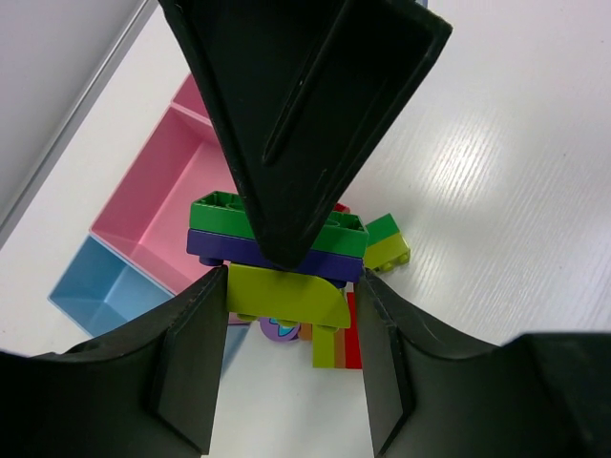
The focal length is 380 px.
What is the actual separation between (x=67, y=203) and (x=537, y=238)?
0.526 meters

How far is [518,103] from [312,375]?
1.062 feet

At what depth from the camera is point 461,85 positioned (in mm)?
375

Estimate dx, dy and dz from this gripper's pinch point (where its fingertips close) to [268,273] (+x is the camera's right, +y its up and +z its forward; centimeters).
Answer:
(-0.8, 0.3, -1.4)

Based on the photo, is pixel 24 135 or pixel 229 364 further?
pixel 24 135

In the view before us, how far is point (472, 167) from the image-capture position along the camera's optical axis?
35.3 centimetres

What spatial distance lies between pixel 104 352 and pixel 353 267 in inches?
3.38

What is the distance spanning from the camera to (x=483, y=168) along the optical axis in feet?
1.148

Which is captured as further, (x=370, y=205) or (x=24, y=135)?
(x=24, y=135)

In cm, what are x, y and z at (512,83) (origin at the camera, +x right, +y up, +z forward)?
(19.9, 14.3, 36.3)

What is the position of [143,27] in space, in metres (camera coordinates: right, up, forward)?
(-0.232, 0.284, 0.520)

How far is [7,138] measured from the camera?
48.8 cm

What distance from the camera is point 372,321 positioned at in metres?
0.106

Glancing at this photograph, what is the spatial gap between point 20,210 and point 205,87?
0.543 metres

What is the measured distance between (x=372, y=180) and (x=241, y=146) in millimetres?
284

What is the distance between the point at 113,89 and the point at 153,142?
0.189 m

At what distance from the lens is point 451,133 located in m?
0.366

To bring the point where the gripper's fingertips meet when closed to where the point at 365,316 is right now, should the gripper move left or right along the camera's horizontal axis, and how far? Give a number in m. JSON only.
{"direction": "right", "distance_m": 0.025}

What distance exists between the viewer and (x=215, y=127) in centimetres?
10.1

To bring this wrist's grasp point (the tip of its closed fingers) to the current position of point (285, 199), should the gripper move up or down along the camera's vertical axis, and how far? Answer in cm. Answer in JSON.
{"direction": "up", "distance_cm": 2.7}

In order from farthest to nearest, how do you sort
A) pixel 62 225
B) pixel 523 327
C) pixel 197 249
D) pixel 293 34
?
pixel 62 225 > pixel 523 327 > pixel 197 249 > pixel 293 34

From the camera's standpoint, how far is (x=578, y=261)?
31.2cm

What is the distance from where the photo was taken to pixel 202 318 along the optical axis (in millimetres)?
108

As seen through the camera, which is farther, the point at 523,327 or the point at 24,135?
the point at 24,135

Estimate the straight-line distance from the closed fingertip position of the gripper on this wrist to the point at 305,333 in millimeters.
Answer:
190

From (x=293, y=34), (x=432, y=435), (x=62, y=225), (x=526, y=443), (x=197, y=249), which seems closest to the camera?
(x=526, y=443)

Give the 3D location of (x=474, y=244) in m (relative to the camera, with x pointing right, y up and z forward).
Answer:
(0.149, -0.014, 0.336)
